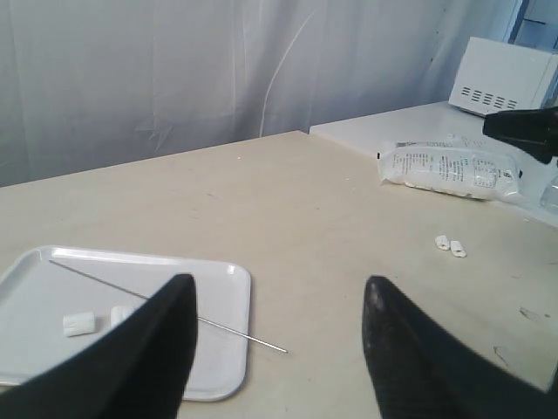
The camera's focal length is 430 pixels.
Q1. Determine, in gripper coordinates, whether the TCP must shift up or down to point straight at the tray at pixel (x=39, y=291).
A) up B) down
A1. B

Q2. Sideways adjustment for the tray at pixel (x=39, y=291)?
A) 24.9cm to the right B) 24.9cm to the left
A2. B

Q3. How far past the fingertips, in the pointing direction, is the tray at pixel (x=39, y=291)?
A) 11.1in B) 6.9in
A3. A

